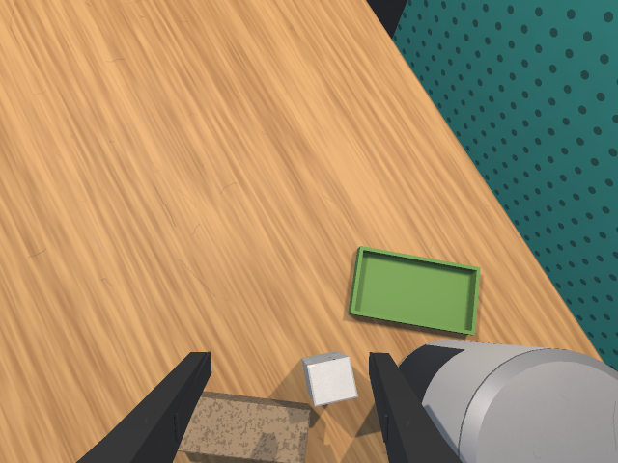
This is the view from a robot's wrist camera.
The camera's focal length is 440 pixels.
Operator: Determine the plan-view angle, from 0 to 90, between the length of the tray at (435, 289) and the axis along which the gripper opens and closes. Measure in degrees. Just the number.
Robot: 9
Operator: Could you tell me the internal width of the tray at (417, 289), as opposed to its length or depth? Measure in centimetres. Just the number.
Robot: 3.6
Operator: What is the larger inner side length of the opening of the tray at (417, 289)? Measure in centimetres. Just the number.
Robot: 6.9
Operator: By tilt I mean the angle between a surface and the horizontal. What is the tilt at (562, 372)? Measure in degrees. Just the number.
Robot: 0
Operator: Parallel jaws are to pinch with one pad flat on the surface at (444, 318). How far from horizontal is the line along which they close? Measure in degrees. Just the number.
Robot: 90
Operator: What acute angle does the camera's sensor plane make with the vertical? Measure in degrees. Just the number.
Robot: 77
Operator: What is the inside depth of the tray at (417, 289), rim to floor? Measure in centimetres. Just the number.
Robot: 0.8
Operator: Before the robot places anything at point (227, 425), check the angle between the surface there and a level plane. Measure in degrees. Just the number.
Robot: 0
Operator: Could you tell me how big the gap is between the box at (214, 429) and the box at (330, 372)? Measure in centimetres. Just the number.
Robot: 0.6
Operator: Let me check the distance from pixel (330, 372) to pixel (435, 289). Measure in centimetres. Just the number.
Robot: 9.5
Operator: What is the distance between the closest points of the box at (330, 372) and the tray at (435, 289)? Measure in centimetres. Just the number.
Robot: 2.2
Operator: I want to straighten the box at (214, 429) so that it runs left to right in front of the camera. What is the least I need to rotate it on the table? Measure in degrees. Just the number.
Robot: 7
